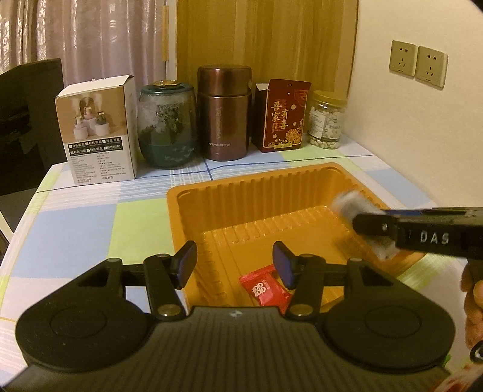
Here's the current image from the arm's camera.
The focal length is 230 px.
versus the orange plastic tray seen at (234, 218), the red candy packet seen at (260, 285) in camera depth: closer
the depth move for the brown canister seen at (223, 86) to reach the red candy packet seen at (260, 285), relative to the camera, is closer
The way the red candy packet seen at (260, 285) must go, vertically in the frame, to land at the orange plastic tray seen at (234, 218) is up.
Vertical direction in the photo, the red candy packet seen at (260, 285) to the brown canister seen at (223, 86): up.
